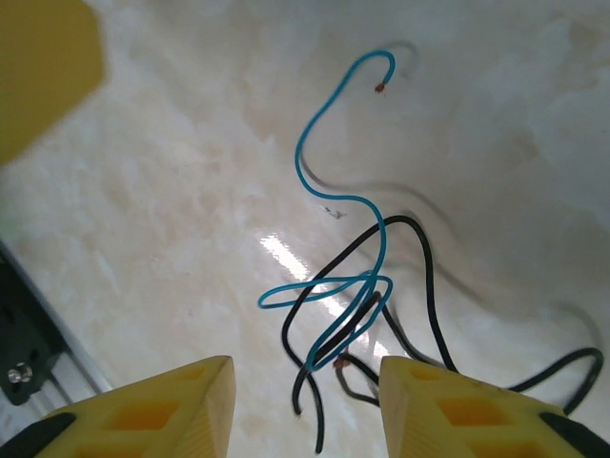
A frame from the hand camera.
<question>The spot at pixel x=179, y=175 and the spot at pixel x=90, y=260: which of them is farther from the lens?
A: the spot at pixel x=179, y=175
B: the spot at pixel x=90, y=260</question>
<answer>B</answer>
<question>how far away is the spot at pixel x=404, y=92 from the camera in this shot
A: 14 centimeters
B: 26 centimeters
C: 48 centimeters</question>
<answer>A</answer>
<question>Which sits closer to the camera, the spot at pixel x=67, y=236 or the spot at pixel x=151, y=193, in this frame?
A: the spot at pixel x=67, y=236
B: the spot at pixel x=151, y=193</question>
<answer>B</answer>
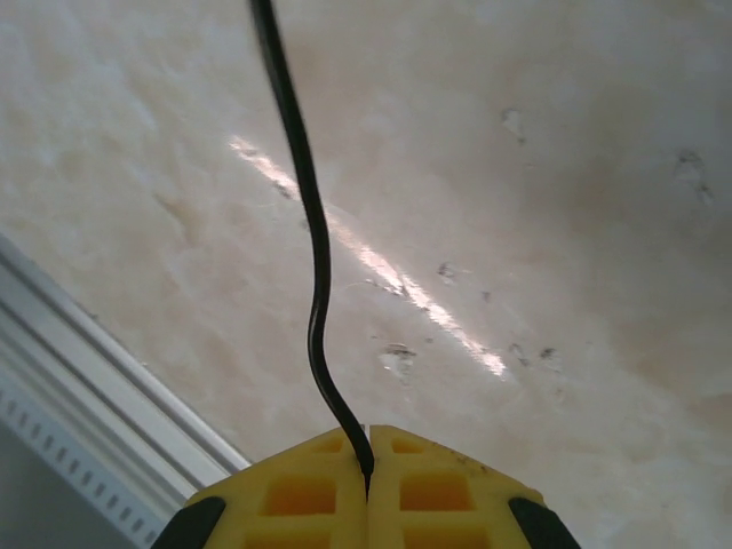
<question>The spot at pixel x=120, y=262 and the spot at pixel x=614, y=275: which of them is farther from the lens?
A: the spot at pixel x=614, y=275
B: the spot at pixel x=120, y=262</question>
<answer>B</answer>
<question>how far away is the spot at pixel x=2, y=416 from the camera in this shot
A: 29 centimeters
B: 50 centimeters</question>
<answer>A</answer>
<question>Which sits closer to the camera, the spot at pixel x=442, y=93 or the spot at pixel x=639, y=526, in this frame?
A: the spot at pixel x=639, y=526
B: the spot at pixel x=442, y=93</question>
<answer>B</answer>
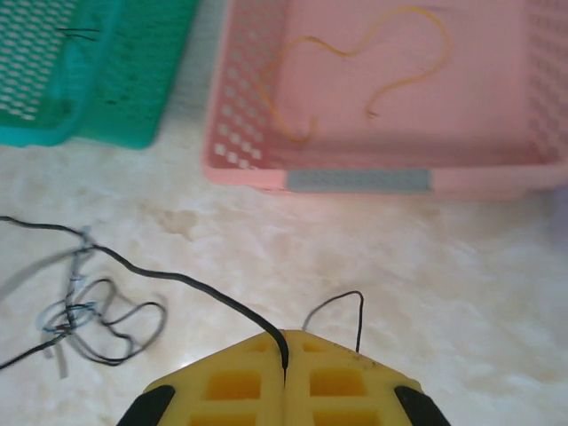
<question>The spot at pixel x=363, y=187 and the spot at pixel x=8, y=298: which of them is farther from the lens?
A: the spot at pixel x=8, y=298
B: the spot at pixel x=363, y=187</question>
<answer>A</answer>
<question>how far away is the spot at pixel x=464, y=183 from the camera in this shot
A: 31 centimeters
B: 5 centimeters
C: 17 centimeters
D: 9 centimeters</question>
<answer>C</answer>
<question>Which sits closer to the camera, the spot at pixel x=106, y=63 or the spot at pixel x=544, y=167, in this frame?
A: the spot at pixel x=106, y=63
B: the spot at pixel x=544, y=167</question>
<answer>B</answer>
